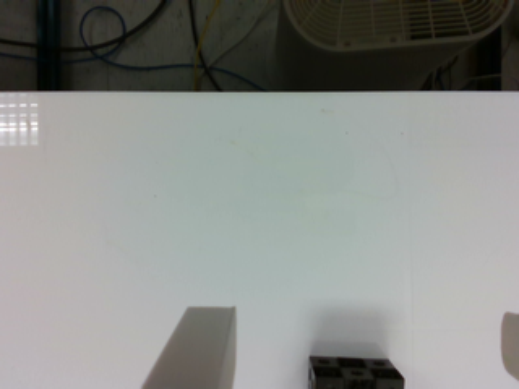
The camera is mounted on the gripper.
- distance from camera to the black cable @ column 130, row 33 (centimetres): 111.4
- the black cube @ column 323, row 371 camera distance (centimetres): 32.8
